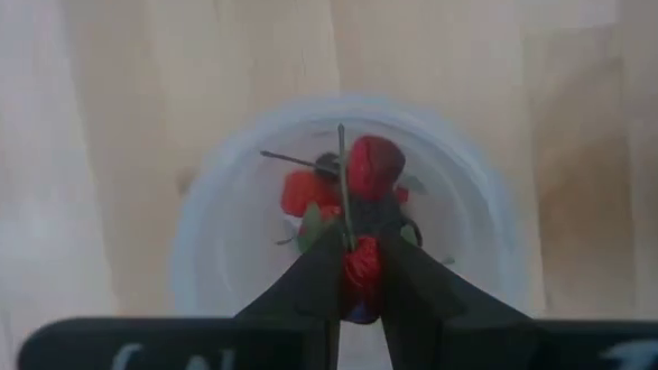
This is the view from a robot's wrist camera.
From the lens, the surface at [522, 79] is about 18.3 centimeters away.
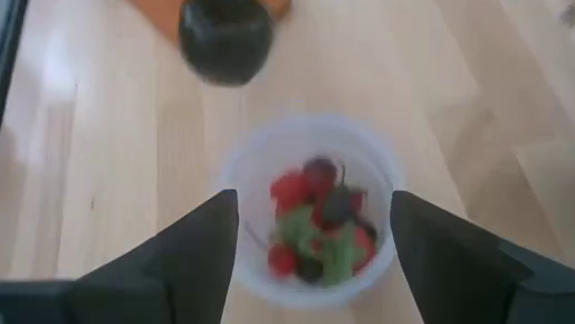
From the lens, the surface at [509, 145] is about 26.4 centimeters away.
